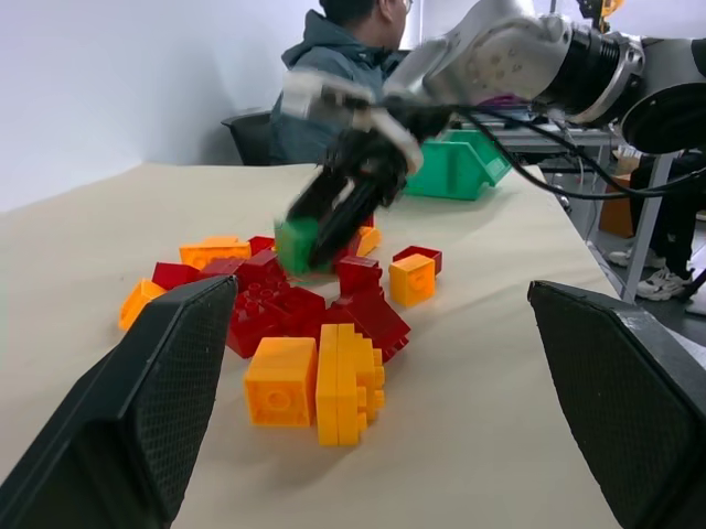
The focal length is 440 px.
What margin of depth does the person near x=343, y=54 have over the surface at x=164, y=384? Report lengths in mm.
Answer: 882 millimetres
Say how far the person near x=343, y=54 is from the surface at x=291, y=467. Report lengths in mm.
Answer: 928 millimetres
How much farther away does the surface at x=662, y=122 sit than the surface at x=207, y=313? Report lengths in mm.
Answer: 213 millimetres
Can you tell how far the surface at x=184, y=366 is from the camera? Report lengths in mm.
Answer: 71 millimetres
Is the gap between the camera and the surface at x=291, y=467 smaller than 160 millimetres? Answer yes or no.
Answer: no
